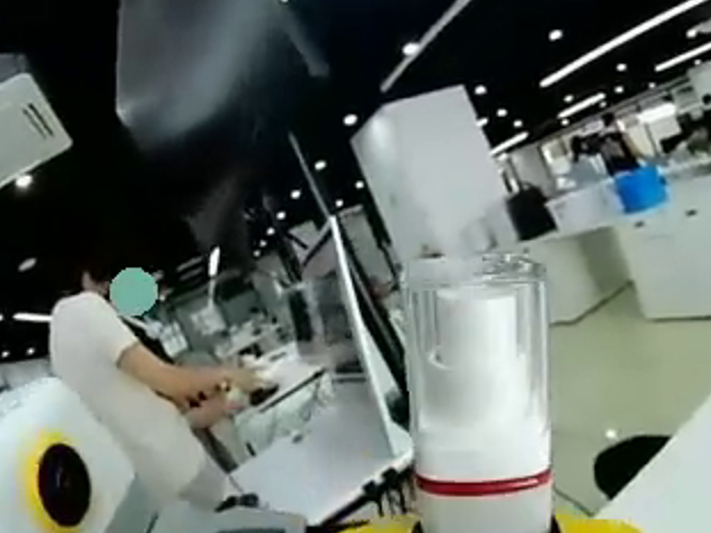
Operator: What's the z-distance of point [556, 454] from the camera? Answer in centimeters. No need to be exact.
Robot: 187
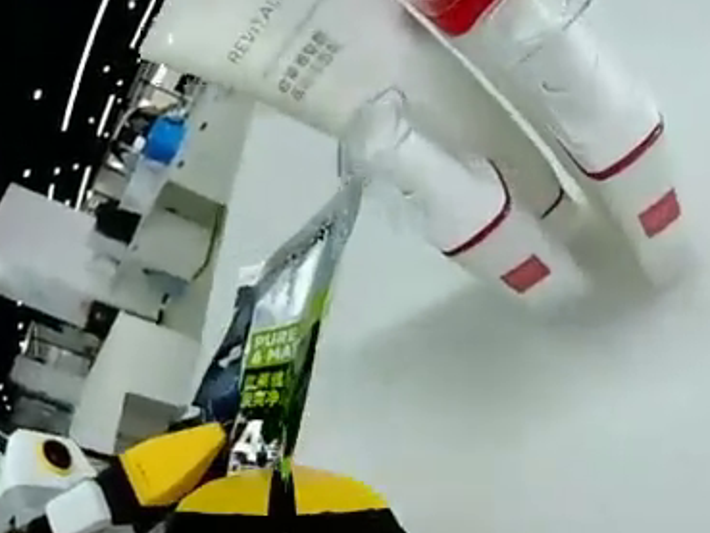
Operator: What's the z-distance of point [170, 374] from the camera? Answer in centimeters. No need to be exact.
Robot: 179
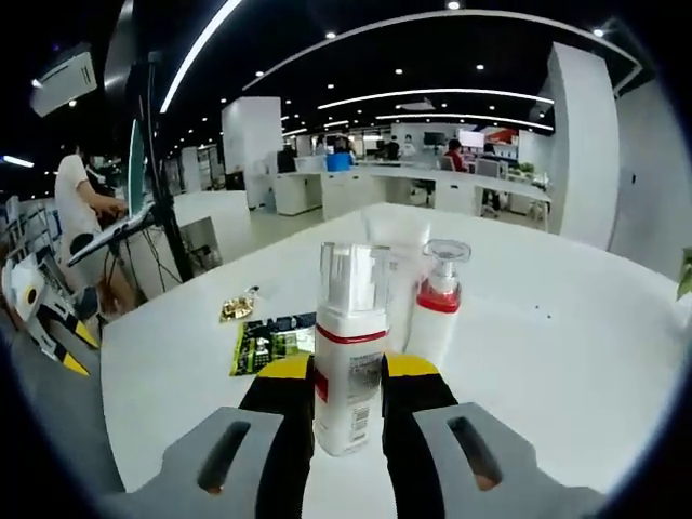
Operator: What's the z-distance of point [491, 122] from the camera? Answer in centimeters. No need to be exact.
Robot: 437
